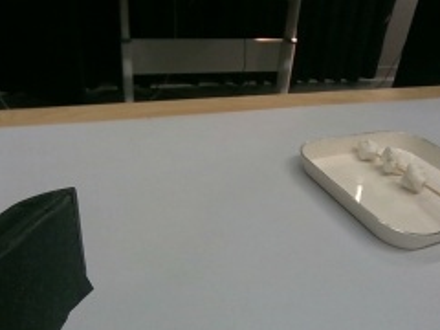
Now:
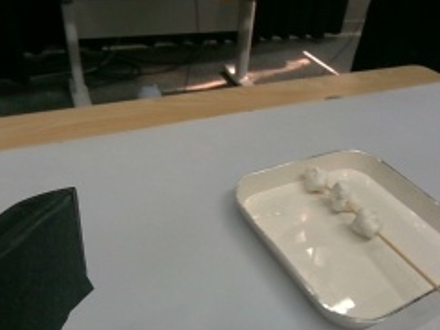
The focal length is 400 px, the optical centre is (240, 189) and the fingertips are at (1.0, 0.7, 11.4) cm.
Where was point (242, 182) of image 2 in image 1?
[306, 146]
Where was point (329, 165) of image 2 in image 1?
[378, 142]
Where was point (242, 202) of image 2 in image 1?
[308, 158]
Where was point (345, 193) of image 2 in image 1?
[394, 155]
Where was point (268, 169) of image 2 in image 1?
[328, 139]
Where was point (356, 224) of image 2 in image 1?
[405, 180]
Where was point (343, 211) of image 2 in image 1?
[392, 174]
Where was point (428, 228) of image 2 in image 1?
out of view
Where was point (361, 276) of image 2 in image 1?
[412, 218]
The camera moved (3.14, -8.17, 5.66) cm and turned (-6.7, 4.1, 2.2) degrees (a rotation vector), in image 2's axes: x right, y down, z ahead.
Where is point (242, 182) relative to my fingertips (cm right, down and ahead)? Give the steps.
Match in image 1: (306, 146)
Lens distortion: small
Without the rotation = (306, 146) rotated by (6.7, -4.1, -2.2) degrees = (275, 96)
Parallax in y = 96 - 182 = -86 px
Pixels from centre = 96 - 189 = -93 px
Depth = (focal length * move down - pixels from centre * move ahead) / parallax = (400 * (-8.17) - (-93) * 5.66) / (-86) = (-3268 - (-526.38)) / (-86) = -2741.62 / (-86) = 31.9 cm
Right of the camera = (x - centre x) * depth / focal length = (242 - 240) * 31.9 / 400 = 0.2 cm
Down from the camera = (y - centre y) * depth / focal length = (182 - 189) * 31.9 / 400 = -0.6 cm
From the fingertips = (right, down, depth) - fingertips = (0.2, -0.6, 31.9) - (1.0, 0.7, 11.4) = (-0.8, -1.3, 20.5) cm
If I closed now, would that point be between the fingertips? no
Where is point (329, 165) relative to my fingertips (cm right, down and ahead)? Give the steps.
Match in image 1: (378, 142)
Lens distortion: small
Without the rotation = (378, 142) rotated by (6.7, -4.1, -2.2) degrees = (346, 90)
Parallax in y = 90 - 165 = -75 px
Pixels from centre = 90 - 189 = -99 px
Depth = (focal length * move down - pixels from centre * move ahead) / parallax = (400 * (-8.17) - (-99) * 5.66) / (-75) = (-3268 - (-560.34)) / (-75) = -2707.66 / (-75) = 36.1 cm
Right of the camera = (x - centre x) * depth / focal length = (329 - 240) * 36.1 / 400 = 8.0 cm
Down from the camera = (y - centre y) * depth / focal length = (165 - 189) * 36.1 / 400 = -2.2 cm
From the fingertips = (right, down, depth) - fingertips = (8.0, -2.2, 36.1) - (1.0, 0.7, 11.4) = (7.0, -2.9, 24.7) cm
If I closed now, would that point be between the fingertips? no
